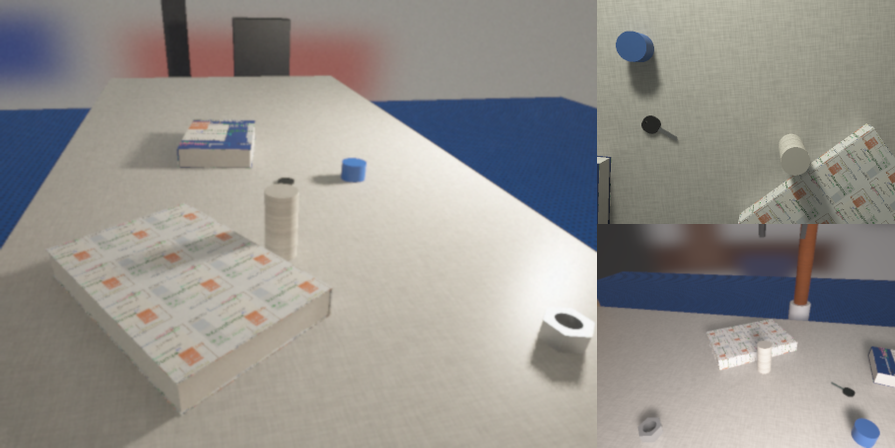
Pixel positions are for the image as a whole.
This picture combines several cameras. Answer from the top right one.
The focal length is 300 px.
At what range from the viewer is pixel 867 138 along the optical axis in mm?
412

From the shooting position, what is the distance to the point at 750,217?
17.37 inches

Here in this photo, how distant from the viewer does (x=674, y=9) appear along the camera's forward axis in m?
0.44

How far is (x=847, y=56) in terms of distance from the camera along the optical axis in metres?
0.43

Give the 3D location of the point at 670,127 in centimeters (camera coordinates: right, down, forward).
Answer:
(-11.0, 2.4, 46.5)

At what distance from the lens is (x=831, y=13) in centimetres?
42.4

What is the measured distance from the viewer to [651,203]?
0.48 metres

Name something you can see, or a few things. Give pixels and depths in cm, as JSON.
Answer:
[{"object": "cap", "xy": [634, 46], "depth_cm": 42.4}, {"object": "book", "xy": [834, 211], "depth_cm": 43.1}, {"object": "key", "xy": [655, 126], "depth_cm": 46.3}, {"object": "cylinder", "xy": [793, 155], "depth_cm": 37.6}]

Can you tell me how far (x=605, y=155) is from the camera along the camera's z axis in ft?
1.57

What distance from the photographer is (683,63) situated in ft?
1.48

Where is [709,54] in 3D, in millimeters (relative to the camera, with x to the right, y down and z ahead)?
(-50, -82, 446)
